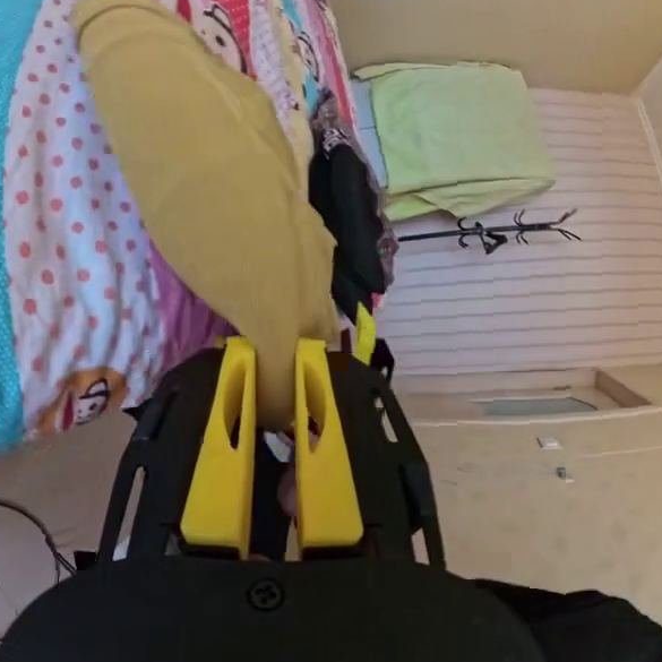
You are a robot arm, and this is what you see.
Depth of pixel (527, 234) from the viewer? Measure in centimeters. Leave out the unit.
223.6

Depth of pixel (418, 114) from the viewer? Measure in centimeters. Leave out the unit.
191.1

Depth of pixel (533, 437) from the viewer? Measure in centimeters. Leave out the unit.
138.4

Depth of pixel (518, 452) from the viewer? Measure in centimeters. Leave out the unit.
128.5

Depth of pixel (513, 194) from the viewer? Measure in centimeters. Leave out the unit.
205.4

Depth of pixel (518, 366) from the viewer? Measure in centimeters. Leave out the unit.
256.5

